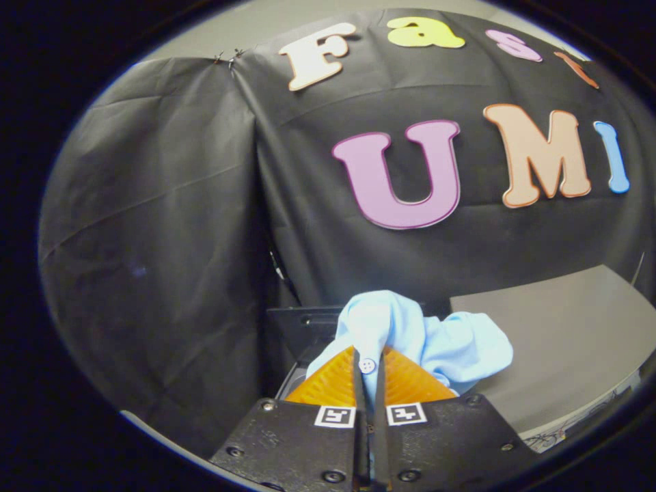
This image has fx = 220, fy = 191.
> What is the depth value of the small white button @ (367, 365)? Give it in millimeters. No need to be exact. Answer in JSON.
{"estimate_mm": 105}
> what is distance of pixel (424, 239) to the camera
Give it in millimeters. No need to be exact. Answer in JSON.
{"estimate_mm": 551}
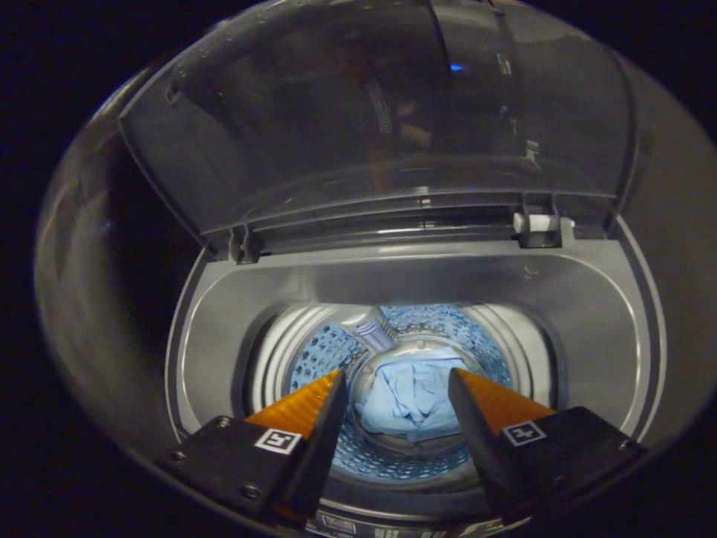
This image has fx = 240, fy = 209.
> What is the depth value of the grey top deck @ (213, 336)? Give it in millimeters. No need to be exact. Answer in JSON.
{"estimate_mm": 191}
> what is distance of pixel (420, 226) to the camera
Give it in millimeters. No need to be exact. Answer in JSON.
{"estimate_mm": 164}
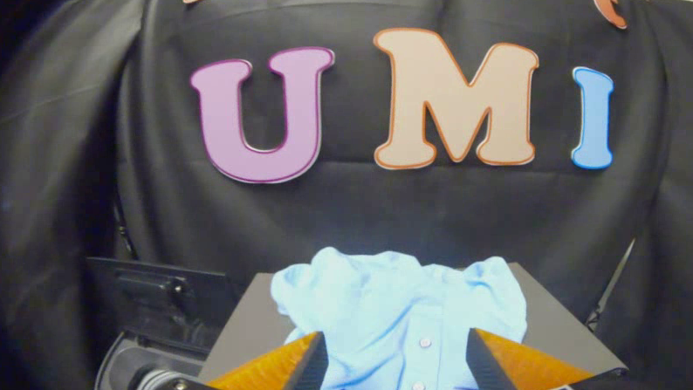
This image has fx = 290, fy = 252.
> What is the depth value of pixel (544, 249)? Give it in millimeters. No need to be exact. Answer in JSON.
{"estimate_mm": 555}
> what is distance of the light blue polo shirt @ (393, 320) to the camera
Give it in millimeters. No need to be exact. Answer in JSON.
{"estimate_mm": 225}
